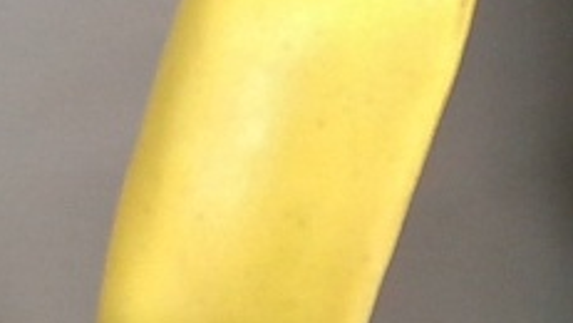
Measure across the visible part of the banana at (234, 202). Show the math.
Actual size ≈ 3.8 cm
Edges: (128, 175), (395, 243)
Size in pixels = √((395 - 128)² + (243 - 175)²) = 276 px
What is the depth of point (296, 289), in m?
0.13
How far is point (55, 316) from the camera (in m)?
0.39
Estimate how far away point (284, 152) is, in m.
0.12
